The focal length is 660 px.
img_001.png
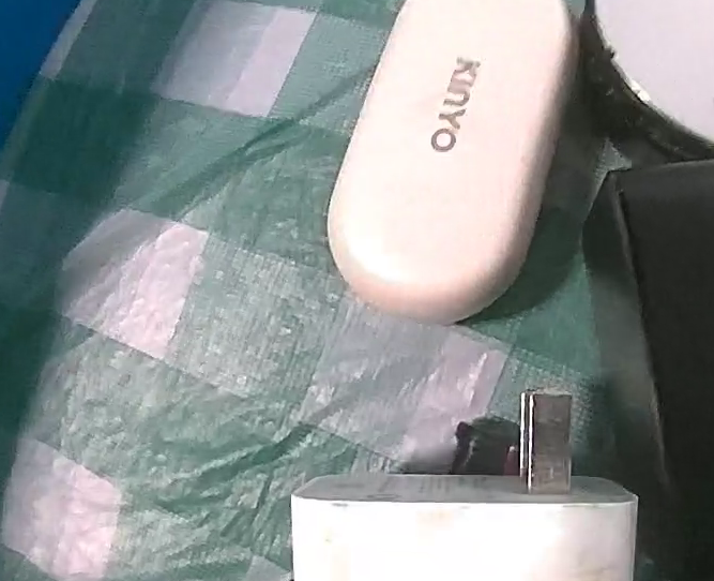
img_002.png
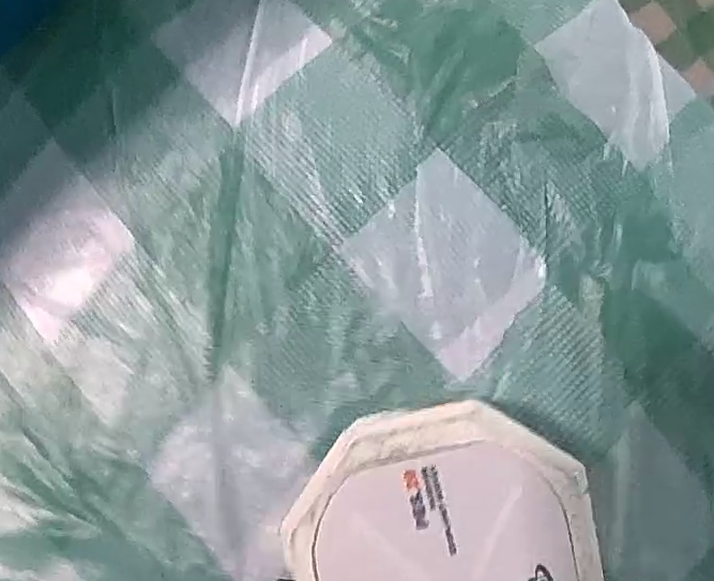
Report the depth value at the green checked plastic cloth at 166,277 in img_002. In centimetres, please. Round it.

roughly 13cm

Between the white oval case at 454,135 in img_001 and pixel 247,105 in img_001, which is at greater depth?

pixel 247,105 in img_001

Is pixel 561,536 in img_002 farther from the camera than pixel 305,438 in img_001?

no

